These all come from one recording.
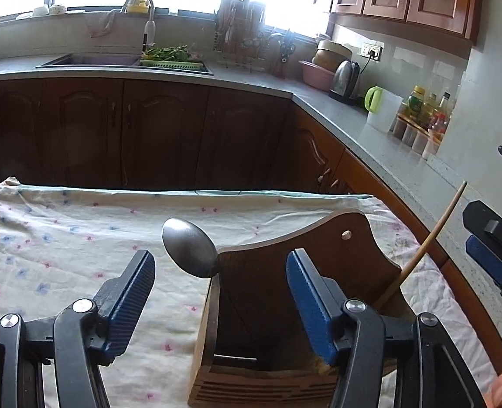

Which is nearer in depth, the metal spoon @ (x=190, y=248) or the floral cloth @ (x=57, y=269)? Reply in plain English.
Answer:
The metal spoon is the nearer one.
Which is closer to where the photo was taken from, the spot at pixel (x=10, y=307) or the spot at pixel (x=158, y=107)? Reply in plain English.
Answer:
The spot at pixel (x=10, y=307) is the nearer one.
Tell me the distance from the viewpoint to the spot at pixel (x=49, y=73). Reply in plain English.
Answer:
Estimated at 75.5 cm.
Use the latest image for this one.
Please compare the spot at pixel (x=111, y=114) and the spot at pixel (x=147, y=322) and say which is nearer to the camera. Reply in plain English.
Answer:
The spot at pixel (x=147, y=322) is nearer the lens.
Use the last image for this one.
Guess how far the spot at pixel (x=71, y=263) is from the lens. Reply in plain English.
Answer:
Looks like 25.9 cm.
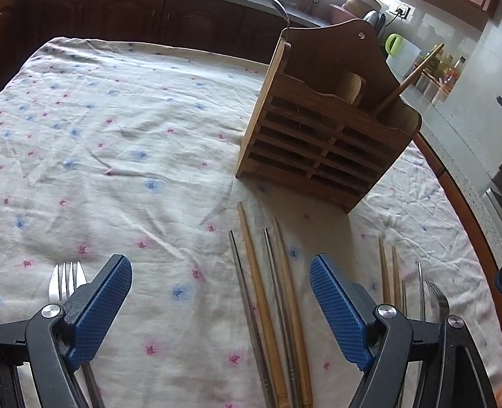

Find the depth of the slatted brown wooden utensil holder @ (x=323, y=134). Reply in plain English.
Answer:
Roughly 22.8 cm from the viewpoint.
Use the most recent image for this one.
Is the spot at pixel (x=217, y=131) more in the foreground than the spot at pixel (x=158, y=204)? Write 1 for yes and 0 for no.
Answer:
0
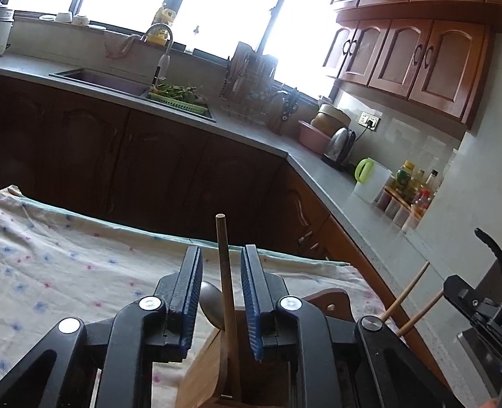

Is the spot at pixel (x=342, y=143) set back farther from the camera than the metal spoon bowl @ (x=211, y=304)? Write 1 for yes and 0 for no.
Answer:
1
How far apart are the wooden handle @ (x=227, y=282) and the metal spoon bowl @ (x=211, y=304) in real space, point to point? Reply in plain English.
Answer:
The distance is about 3.4 cm.
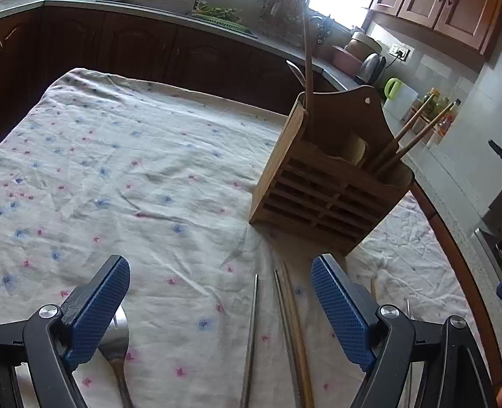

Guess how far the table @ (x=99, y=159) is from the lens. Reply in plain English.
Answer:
It's roughly 27.4 cm from the lens.
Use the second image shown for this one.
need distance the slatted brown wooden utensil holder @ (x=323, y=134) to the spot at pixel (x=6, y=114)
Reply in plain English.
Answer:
Roughly 35.0 cm.
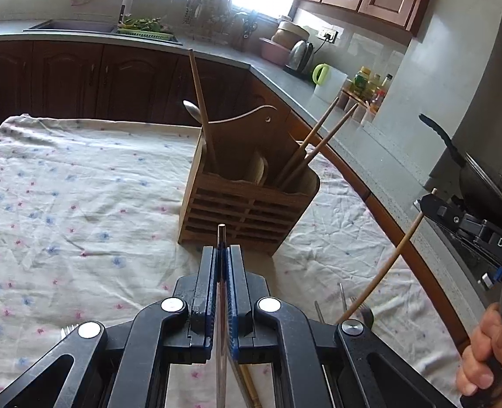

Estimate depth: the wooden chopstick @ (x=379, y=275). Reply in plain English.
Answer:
23.3 cm or so.
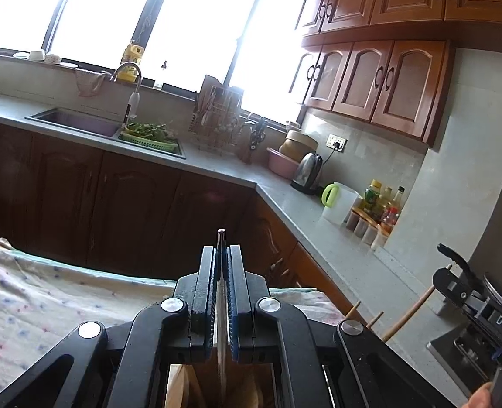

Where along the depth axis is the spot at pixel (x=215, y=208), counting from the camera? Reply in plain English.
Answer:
About 127.2 cm.
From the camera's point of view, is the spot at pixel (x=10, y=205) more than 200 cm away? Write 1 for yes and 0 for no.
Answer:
0
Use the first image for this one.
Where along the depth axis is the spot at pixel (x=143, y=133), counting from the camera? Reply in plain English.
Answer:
The depth is 104.9 cm.
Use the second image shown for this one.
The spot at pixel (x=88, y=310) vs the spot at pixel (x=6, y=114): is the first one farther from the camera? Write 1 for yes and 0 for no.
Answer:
0
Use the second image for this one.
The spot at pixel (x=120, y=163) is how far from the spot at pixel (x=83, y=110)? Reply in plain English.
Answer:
My estimate is 10.1 cm.
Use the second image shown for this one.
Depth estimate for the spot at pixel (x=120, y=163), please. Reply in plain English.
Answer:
The spot at pixel (x=120, y=163) sits about 22.6 cm away.
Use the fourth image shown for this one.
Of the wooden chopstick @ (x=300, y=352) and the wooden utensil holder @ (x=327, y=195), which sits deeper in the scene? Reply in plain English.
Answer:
Looks like the wooden utensil holder.
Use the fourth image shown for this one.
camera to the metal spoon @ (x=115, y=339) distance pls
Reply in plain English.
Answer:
Its depth is about 15.3 cm.
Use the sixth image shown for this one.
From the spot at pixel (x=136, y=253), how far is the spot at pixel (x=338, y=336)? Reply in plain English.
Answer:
It's about 133.5 cm.
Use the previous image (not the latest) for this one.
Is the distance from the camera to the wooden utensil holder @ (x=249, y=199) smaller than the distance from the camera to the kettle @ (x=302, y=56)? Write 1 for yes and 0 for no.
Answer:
1
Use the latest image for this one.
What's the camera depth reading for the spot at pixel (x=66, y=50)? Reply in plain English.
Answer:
Somewhere near 126.3 cm.
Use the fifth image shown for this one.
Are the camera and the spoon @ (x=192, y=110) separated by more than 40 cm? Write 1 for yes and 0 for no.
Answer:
0
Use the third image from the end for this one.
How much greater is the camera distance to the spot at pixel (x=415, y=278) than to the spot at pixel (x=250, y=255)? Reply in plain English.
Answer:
The spot at pixel (x=415, y=278) is 8.9 cm farther back.
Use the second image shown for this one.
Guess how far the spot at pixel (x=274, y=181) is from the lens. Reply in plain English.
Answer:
Roughly 28.4 cm from the viewpoint.
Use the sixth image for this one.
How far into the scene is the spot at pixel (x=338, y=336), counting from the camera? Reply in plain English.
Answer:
It's 6.8 cm away.
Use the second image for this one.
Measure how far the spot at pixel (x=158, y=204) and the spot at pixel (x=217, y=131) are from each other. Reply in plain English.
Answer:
roughly 13.1 cm
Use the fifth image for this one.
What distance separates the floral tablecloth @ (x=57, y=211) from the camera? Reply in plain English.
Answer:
Somewhere near 28.7 cm.
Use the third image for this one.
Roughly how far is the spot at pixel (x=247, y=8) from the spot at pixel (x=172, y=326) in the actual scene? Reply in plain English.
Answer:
Somewhere around 190.1 cm.
